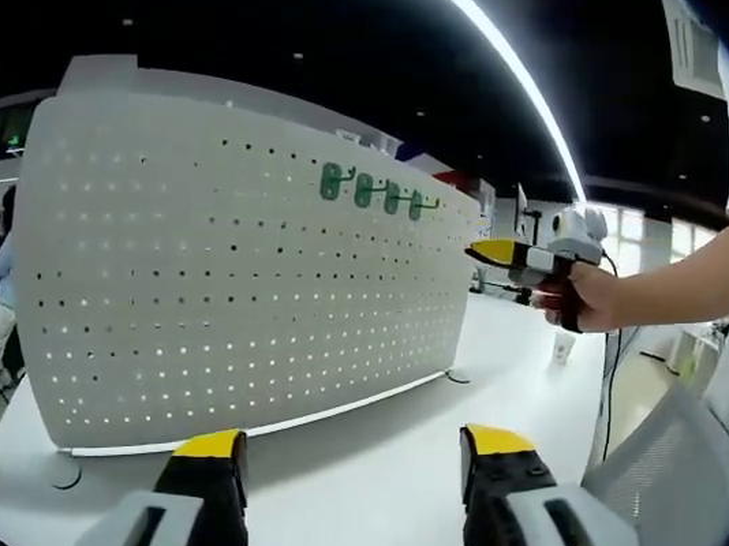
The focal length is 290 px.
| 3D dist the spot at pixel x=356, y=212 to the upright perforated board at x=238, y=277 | 16.5 centimetres |
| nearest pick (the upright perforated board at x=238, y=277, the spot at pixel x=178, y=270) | the spot at pixel x=178, y=270 |
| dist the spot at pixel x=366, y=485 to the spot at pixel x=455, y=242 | 42.3 centimetres |
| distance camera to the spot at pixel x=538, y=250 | 29.9 centimetres |
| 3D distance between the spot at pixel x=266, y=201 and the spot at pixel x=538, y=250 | 30.9 centimetres |
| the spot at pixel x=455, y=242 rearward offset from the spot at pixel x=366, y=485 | 26.4 centimetres |
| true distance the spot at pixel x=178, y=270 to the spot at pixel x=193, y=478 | 22.0 centimetres |
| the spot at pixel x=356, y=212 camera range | 35.5 centimetres |
